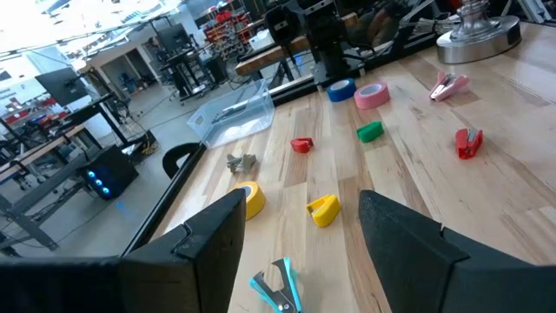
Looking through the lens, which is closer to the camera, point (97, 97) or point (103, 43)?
point (97, 97)

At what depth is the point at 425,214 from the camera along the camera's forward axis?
281 millimetres

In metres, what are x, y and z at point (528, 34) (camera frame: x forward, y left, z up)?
(0.501, -0.447, 0.224)

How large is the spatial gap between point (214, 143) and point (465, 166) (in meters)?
0.525

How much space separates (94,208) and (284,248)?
3681 mm

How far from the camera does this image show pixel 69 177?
131.45 inches

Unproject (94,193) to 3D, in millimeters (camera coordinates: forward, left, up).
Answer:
(3585, 2386, -442)

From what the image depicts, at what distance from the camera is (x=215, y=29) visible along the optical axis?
499.2 cm

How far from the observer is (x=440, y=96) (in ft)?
1.440

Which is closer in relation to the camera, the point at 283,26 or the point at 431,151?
the point at 431,151

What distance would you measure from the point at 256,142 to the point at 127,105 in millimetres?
4522

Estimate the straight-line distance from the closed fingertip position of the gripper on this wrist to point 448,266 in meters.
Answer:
0.056

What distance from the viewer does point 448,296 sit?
6.0 centimetres

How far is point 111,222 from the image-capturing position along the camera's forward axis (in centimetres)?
280.4

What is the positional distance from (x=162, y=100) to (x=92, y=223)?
2.735m

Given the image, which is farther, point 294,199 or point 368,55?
point 368,55

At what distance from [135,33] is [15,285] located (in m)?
5.707

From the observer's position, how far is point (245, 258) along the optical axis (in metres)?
0.336

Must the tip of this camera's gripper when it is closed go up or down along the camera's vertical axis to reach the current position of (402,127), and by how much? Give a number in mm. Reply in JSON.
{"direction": "up", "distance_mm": 67}

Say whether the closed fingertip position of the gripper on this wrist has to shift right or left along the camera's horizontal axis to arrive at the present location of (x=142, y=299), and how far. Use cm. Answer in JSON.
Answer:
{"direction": "left", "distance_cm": 3.0}

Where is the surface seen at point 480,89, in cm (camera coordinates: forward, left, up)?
(41.9, -30.3, 10.5)

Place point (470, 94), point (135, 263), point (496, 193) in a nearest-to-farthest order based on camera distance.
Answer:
point (135, 263) < point (496, 193) < point (470, 94)

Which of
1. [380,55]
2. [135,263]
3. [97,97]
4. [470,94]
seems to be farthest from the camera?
[97,97]

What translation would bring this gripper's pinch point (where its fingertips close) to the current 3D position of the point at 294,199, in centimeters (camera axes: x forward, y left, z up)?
(28.3, -1.0, -3.7)

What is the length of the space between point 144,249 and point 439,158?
1.160 feet

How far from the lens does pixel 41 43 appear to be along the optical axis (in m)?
4.045

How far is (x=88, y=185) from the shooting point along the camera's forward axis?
3.390 m
